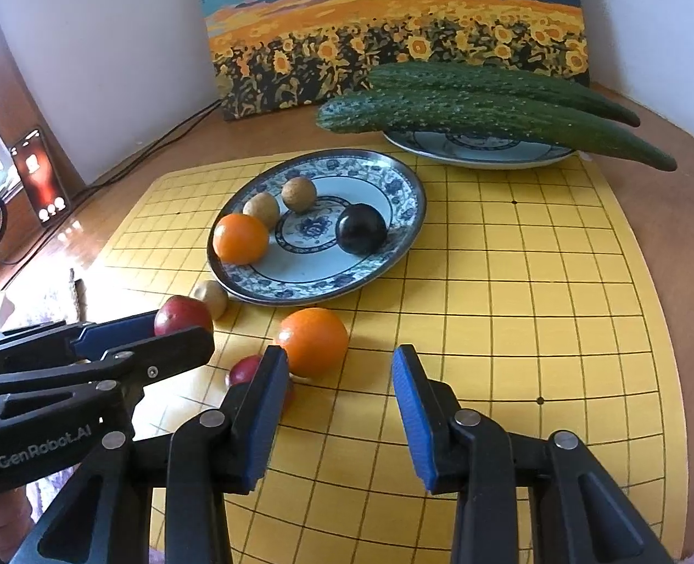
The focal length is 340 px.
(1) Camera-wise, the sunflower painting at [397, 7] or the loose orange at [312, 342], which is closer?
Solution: loose orange
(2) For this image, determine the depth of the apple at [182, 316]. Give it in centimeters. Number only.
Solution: 15.0
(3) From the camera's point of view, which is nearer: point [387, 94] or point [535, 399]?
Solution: point [535, 399]
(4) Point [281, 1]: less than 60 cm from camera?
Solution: Yes.
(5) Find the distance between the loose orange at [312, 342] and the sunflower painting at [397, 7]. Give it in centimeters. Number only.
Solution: 38.1
